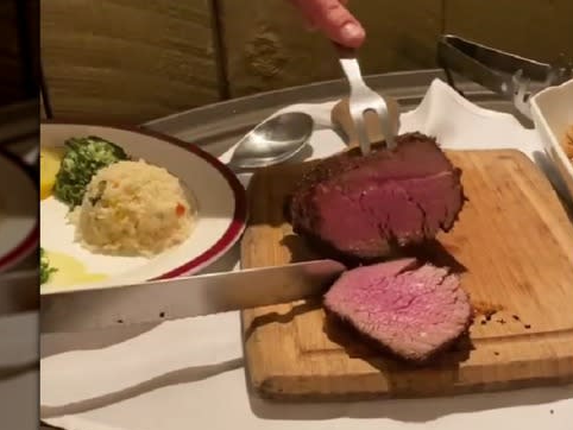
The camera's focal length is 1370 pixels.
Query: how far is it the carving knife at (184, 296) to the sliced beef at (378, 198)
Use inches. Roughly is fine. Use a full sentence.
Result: The carving knife at (184, 296) and the sliced beef at (378, 198) sit about 7 in from each other.
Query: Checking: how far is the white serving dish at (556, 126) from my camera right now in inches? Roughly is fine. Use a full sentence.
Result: The distance between the lens and the white serving dish at (556, 126) is 38 in.
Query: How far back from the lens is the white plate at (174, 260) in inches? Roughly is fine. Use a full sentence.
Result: The scene depth at the white plate at (174, 260) is 39 in.
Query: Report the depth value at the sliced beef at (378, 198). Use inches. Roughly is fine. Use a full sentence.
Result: In camera coordinates, the sliced beef at (378, 198) has a depth of 41 in.
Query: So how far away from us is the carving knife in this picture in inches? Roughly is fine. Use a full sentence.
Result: Along the camera's viewing axis, the carving knife is 38 in out.
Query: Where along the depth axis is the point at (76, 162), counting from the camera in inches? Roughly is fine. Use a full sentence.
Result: Along the camera's viewing axis, the point at (76, 162) is 38 in out.
